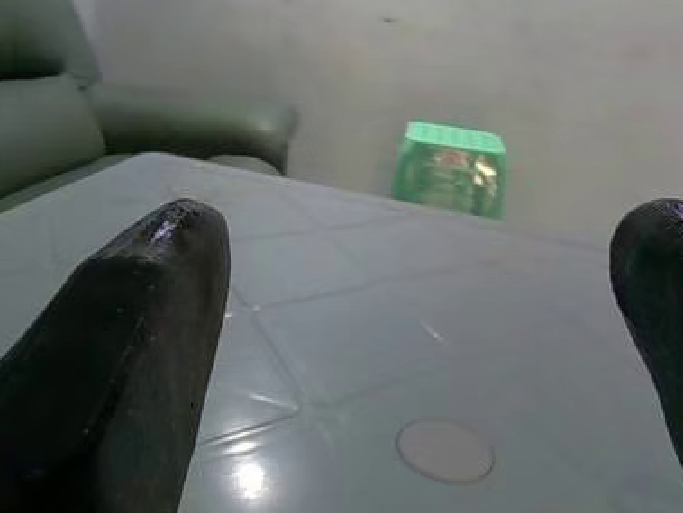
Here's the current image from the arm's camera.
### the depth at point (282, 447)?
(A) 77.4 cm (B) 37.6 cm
(B)

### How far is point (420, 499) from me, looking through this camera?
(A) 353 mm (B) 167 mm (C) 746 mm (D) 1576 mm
(A)

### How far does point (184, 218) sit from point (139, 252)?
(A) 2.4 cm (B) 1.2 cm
(B)

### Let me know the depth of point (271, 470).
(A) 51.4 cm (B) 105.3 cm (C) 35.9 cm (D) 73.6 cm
(C)

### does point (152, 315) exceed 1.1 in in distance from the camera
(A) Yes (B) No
(A)

